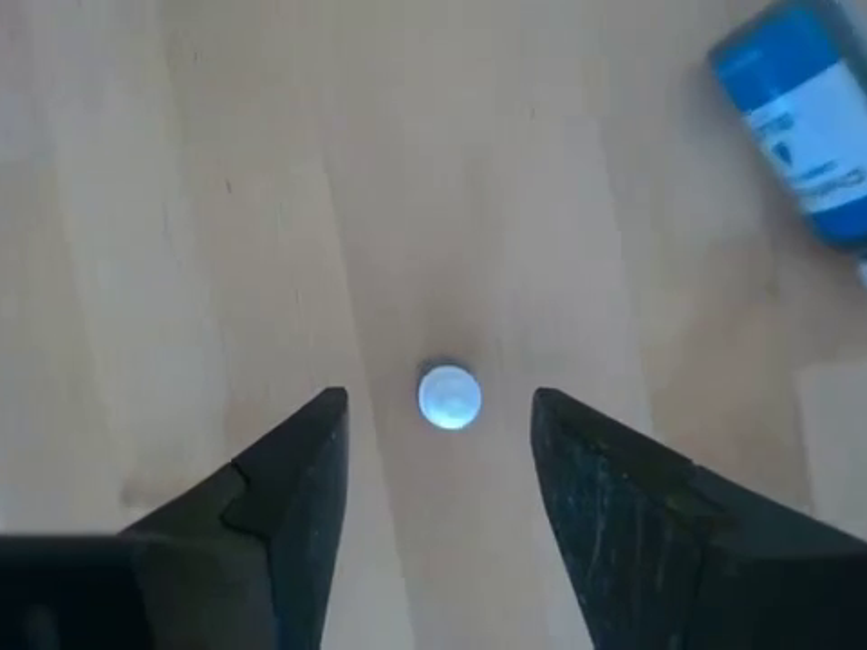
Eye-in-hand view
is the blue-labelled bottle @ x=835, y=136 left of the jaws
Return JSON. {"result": false}
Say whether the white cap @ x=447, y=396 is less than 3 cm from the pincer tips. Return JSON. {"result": false}
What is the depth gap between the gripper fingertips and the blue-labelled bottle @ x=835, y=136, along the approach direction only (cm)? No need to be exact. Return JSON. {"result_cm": 8}
